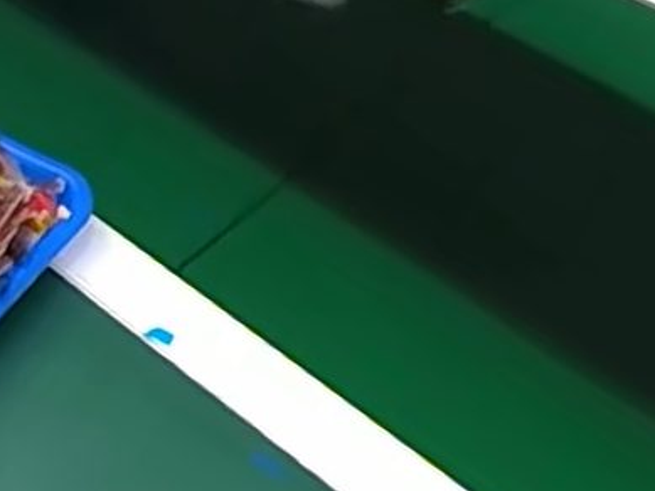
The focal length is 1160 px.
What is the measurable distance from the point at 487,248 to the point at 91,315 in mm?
883

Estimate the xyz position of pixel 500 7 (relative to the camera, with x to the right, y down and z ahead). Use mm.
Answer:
(112, -157, 795)

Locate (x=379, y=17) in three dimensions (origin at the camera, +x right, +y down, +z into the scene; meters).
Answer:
(0.053, -0.244, 1.274)

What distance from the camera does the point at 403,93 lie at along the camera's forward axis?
1303 mm

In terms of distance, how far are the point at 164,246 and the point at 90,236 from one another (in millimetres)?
715

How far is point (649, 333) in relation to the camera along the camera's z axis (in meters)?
1.390

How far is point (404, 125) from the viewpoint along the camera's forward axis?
52.04 inches

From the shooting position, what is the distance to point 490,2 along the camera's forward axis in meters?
0.792

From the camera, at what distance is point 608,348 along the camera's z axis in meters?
1.411

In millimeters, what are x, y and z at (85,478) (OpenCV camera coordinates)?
(-108, 104, 506)

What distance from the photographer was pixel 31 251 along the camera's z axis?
55.8cm

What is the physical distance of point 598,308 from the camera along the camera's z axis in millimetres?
1403

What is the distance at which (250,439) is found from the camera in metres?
0.539

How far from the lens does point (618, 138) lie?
1.346 meters
